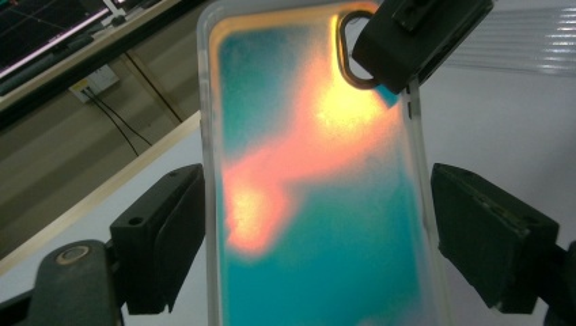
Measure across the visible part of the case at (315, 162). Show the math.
Real span ~ 6.4 cm
Edges: (205, 167), (415, 159)
Apparent span = sqrt((415 - 205)**2 + (167 - 159)**2) = 210 px
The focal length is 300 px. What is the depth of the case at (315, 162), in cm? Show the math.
Distance from the camera = focal length * real span / apparent span = 300 * 6.4 / 210 = 9.1 cm
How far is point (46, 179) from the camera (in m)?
1.173
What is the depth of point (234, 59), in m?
0.095
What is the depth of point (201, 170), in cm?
9.3
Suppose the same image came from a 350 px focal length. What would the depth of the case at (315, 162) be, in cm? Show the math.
Distance from the camera = focal length * real span / apparent span = 350 * 6.4 / 210 = 10.7 cm
